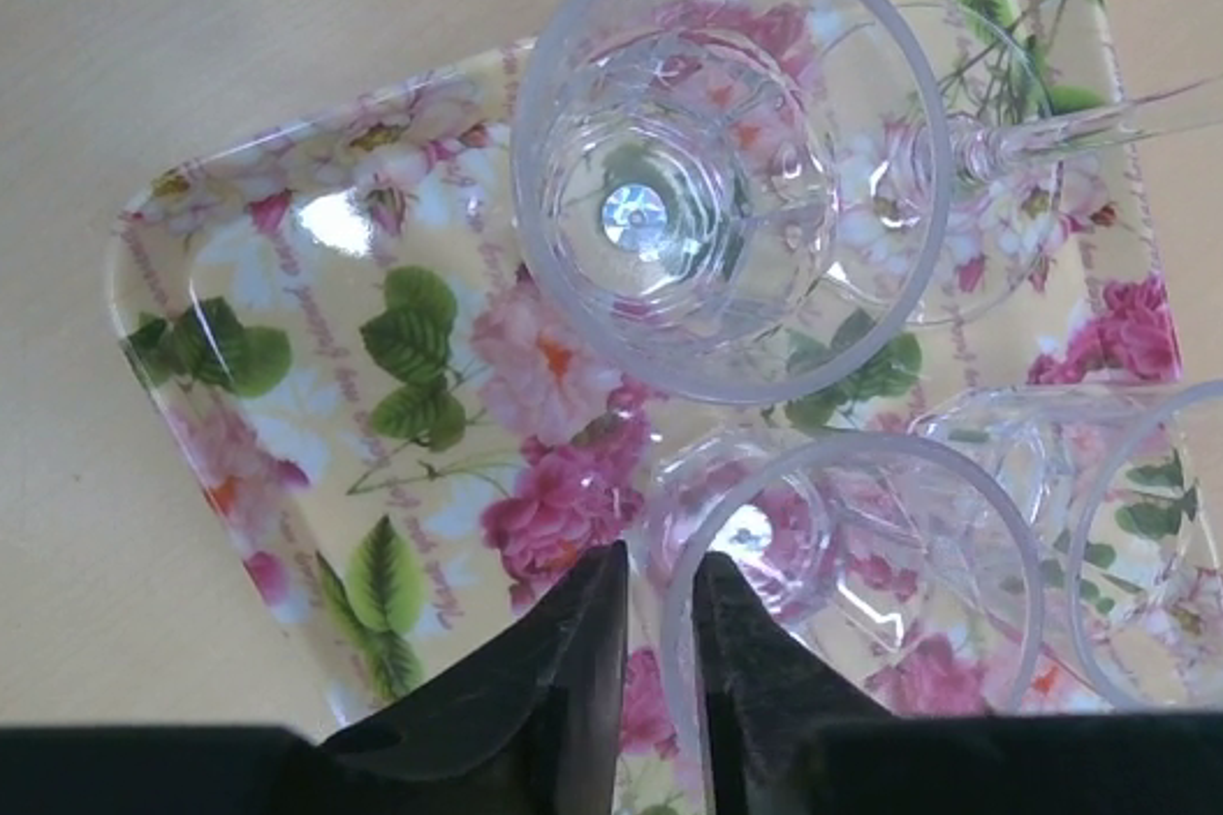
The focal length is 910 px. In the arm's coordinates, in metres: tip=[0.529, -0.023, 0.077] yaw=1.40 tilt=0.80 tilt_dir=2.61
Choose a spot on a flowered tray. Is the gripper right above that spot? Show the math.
Flowered tray: at (406, 443)
Going straight down, the gripper lands at: (585, 508)
Error right in the picture ≈ -0.036 m
Error up in the picture ≈ 0.016 m
Picture right, in the arm's axes = (cos(yaw), sin(yaw)) = (cos(1.40), sin(1.40)) = (0.170, 0.985)
Picture up, in the arm's axes = (-sin(yaw), cos(yaw)) = (-0.985, 0.170)
Move = error right × picture right + error up × picture up = -0.036 × (0.170, 0.985) + 0.016 × (-0.985, 0.170) = (-0.022, -0.033) m
New position = tip + move = (0.529, -0.023) + (-0.022, -0.033) = (0.507, -0.056) m
Length of the move = √((-0.022)² + (-0.033)²) = 0.040 m
Lined up (within 0.02 m)? 0.040 ≥ 0.02, so no
